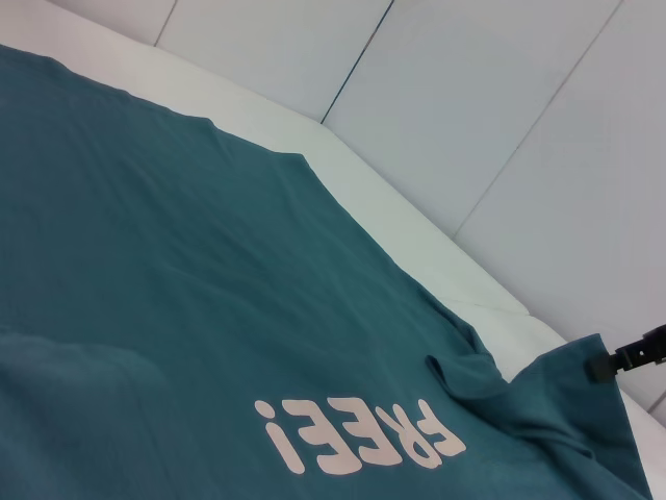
Input: Estimate how far from the lens the light wall located at (x=501, y=104) is.
Output: 96.9 cm
Input: Pixel (x=152, y=196) to the light wall located at (x=501, y=104), how far?
Output: 64.6 cm
Input: So is the shirt located at (x=156, y=260) further from the camera than 70 cm, would you say? (yes/no)
Output: No
Input: Tell me how far into the scene pixel (x=407, y=90) sits, measured from the camera.
Output: 108.8 cm
Input: How far from the camera would you say pixel (x=419, y=107) is?
Output: 106.9 cm
